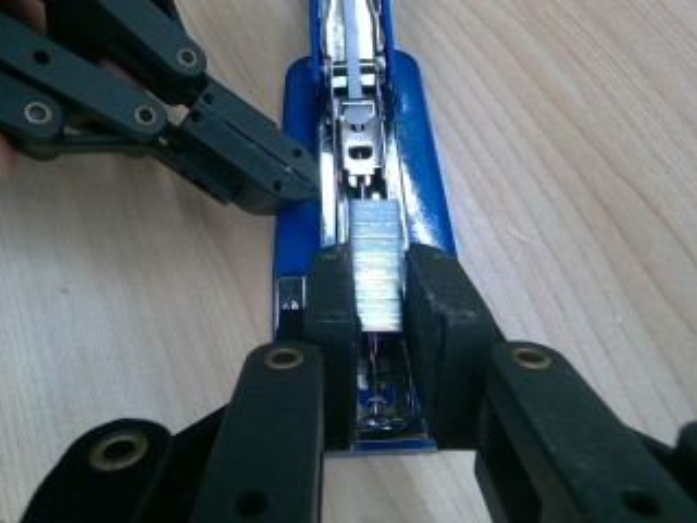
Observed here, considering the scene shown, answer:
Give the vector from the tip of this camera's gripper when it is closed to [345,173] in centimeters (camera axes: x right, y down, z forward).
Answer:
(-0.8, -3.1, 1.8)

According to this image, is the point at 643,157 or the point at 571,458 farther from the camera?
the point at 643,157

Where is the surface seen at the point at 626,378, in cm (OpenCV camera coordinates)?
(8.3, 3.5, 14.2)

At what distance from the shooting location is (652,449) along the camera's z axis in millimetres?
61

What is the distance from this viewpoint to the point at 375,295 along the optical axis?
0.10 metres

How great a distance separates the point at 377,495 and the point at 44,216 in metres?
0.14

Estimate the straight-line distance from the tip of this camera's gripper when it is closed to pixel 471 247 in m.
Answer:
0.06

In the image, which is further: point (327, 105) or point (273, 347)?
point (327, 105)

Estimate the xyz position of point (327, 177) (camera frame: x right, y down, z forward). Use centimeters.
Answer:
(-0.6, -2.4, 13.8)

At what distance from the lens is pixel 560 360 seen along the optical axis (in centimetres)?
6.9

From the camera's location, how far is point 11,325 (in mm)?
153

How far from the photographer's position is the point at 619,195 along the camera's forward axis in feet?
0.53

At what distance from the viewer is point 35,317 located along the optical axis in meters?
0.15

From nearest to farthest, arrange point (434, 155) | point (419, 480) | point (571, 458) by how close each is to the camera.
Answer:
point (571, 458) → point (419, 480) → point (434, 155)

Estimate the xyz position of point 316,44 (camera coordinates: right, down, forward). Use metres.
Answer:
(-0.010, -0.066, 0.144)

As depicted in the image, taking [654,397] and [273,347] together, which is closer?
[273,347]

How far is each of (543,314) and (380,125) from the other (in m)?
0.08

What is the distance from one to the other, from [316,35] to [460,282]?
10.1 cm

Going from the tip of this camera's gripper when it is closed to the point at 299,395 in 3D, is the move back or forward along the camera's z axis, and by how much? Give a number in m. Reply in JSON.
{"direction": "back", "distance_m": 0.051}

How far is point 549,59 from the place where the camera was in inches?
7.07

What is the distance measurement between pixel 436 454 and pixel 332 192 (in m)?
0.08

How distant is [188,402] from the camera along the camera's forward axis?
0.473ft

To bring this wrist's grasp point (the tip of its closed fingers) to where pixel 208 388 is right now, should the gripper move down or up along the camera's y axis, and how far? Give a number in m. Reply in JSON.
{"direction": "down", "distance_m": 0.033}

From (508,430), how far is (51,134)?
0.349 ft

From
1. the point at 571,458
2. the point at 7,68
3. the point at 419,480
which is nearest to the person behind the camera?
the point at 571,458

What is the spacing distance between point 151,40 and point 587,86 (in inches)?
5.89

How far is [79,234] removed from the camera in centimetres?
16.2
